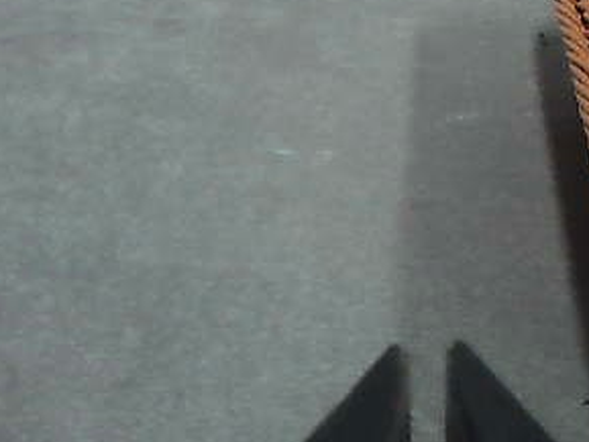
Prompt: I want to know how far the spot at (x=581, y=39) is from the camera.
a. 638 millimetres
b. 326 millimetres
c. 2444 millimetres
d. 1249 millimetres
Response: b.

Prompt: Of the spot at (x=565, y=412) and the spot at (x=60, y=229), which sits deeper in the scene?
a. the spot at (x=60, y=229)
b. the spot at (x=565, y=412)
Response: a.

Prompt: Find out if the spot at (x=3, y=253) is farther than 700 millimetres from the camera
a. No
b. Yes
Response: a.

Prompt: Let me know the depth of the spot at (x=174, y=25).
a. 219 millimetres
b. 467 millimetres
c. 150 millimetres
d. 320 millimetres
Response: b.

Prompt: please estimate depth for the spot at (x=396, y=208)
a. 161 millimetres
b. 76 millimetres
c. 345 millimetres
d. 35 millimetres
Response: c.

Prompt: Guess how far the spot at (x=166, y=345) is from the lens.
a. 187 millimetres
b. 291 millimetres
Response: b.

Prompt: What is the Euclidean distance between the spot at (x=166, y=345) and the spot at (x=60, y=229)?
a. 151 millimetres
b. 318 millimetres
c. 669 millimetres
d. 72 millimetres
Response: d.

